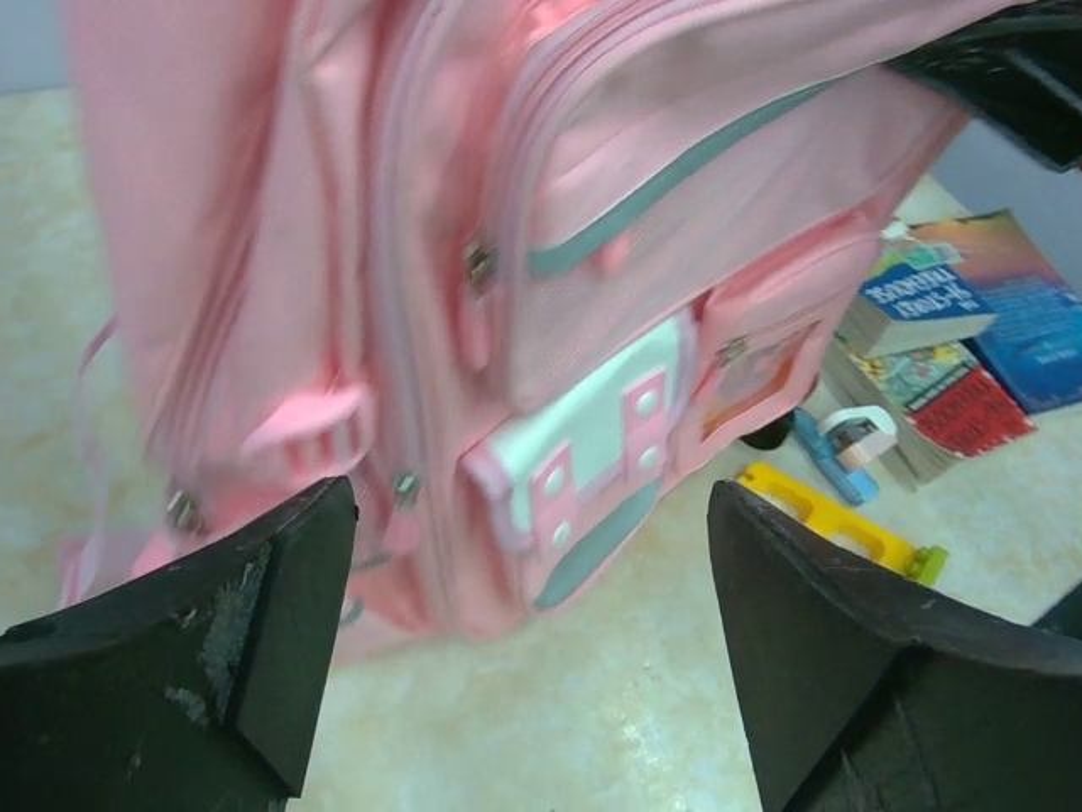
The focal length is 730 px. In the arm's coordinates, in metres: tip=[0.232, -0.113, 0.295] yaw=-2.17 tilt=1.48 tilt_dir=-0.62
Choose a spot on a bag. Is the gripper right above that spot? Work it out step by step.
Bag: pixel (508, 305)
Going straight down, the gripper lands at: (416, 751)
Offset right in the image ~ -0.002 m
Offset up in the image ~ 0.070 m
Image right, in the arm's axes = (cos(yaw), sin(yaw)) = (cos(-2.17), sin(-2.17)) = (-0.564, -0.826)
Image up, in the arm's axes = (-sin(yaw), cos(yaw)) = (0.826, -0.564)
Move = offset right * image right + offset up * image up = -0.002 * (-0.564, -0.826) + 0.070 * (0.826, -0.564) = (0.059, -0.038) m
Target = tip + move = (0.232, -0.113) + (0.059, -0.038) = (0.291, -0.151) m
Distance to move = sqrt(0.059**2 + (-0.038)**2) = 0.070 m
Lined up (within 0.02 m)? 0.070 >= 0.02, so no
